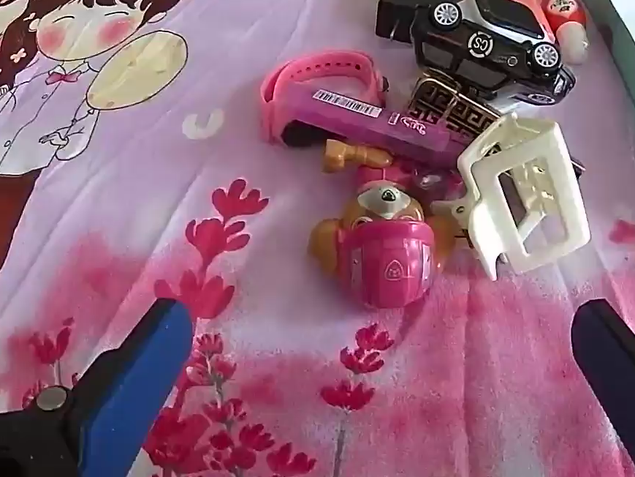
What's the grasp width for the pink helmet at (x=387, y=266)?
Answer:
That'd be about 30 millimetres.
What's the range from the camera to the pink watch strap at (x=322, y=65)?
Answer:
Somewhere near 224 millimetres.
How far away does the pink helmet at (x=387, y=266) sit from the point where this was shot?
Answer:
Around 133 millimetres.
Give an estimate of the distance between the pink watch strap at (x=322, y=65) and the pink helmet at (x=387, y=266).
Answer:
Close to 127 millimetres.
